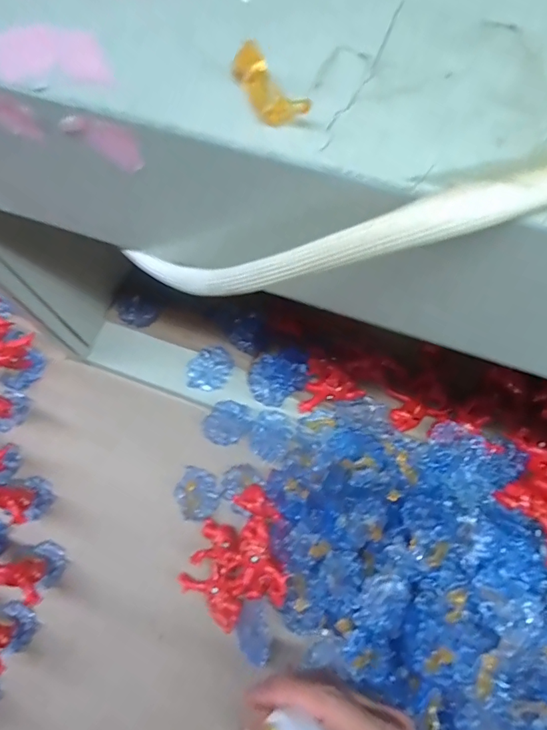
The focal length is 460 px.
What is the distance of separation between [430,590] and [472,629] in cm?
3.2

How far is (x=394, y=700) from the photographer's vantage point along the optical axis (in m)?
0.280

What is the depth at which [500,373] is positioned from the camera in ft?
1.112

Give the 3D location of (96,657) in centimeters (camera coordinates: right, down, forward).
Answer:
(-12.0, 19.8, 31.5)

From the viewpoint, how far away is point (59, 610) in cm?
32.6

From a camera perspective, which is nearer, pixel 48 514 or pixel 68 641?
pixel 68 641

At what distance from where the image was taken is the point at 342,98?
0.362 ft

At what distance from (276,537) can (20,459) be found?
0.694 ft

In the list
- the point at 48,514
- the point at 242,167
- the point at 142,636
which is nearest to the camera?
the point at 242,167

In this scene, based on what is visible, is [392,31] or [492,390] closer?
[392,31]

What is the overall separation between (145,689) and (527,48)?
0.377 meters

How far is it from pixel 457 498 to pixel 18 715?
0.323 meters

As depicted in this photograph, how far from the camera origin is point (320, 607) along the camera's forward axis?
29.1 centimetres

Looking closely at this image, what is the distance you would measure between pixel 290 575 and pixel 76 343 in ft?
0.781

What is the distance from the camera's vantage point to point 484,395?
34.0cm

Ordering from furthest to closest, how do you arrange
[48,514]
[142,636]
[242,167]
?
[48,514] > [142,636] > [242,167]

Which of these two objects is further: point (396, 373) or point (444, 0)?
point (396, 373)

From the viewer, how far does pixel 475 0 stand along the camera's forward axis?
0.401ft

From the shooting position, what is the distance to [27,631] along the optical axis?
31.7 centimetres

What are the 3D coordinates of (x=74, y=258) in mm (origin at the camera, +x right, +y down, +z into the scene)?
(-148, -79, 345)

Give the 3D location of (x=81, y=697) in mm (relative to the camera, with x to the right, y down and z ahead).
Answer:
(-127, 219, 307)

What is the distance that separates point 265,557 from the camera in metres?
0.302

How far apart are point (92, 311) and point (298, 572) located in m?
0.256
